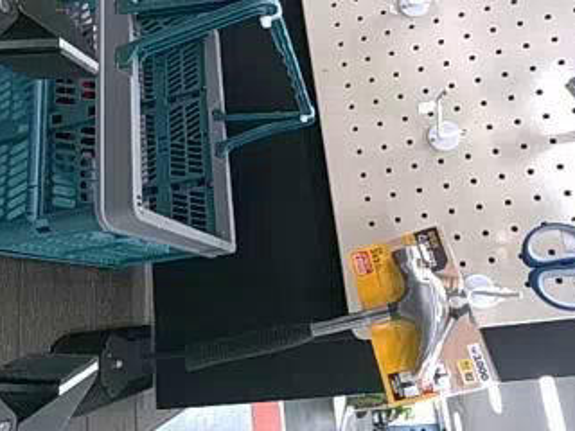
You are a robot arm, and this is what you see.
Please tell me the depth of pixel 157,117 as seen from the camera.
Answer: 49.9 centimeters, roughly.
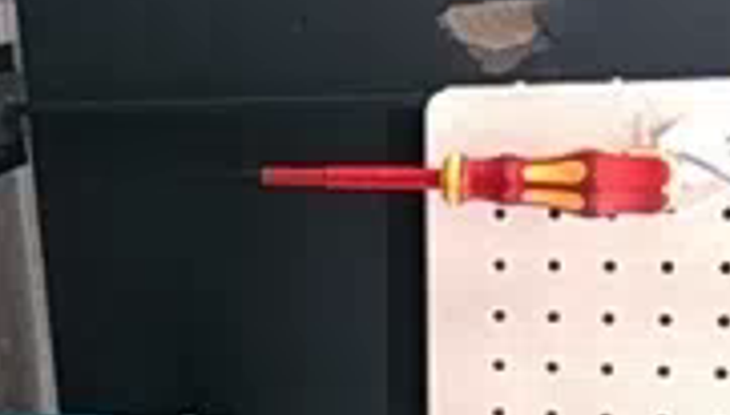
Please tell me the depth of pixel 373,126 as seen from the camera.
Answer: 53.8 centimeters, roughly.
